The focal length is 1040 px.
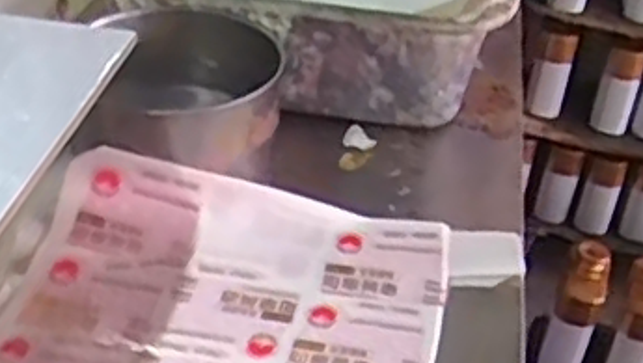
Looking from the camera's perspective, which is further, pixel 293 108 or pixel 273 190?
pixel 293 108

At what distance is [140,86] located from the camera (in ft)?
2.357

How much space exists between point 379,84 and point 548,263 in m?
0.883

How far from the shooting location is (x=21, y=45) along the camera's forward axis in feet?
1.888

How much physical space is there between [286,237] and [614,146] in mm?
925

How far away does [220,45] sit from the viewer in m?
0.724

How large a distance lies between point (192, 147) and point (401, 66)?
0.162 m

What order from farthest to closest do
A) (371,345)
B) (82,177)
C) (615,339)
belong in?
(615,339)
(82,177)
(371,345)

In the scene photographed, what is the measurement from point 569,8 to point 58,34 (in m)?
0.924

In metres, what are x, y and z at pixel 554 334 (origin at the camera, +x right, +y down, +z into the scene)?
(0.280, 0.184, 1.239)

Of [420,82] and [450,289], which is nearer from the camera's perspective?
[450,289]

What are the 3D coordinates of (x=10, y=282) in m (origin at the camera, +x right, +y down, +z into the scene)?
(-0.179, 0.058, 0.612)

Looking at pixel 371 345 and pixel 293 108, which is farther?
pixel 293 108

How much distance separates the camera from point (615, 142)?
1.454m

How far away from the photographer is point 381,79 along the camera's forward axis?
0.725 metres

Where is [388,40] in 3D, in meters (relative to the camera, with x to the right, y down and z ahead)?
(0.045, -0.094, 0.695)

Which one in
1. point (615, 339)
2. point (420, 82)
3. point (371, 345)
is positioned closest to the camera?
point (371, 345)

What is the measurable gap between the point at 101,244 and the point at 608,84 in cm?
100.4

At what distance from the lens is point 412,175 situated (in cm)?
70.0

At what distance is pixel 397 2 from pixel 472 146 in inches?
5.33

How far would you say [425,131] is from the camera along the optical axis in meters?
0.745

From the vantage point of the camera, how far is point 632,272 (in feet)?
3.977

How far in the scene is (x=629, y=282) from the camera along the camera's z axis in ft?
3.975
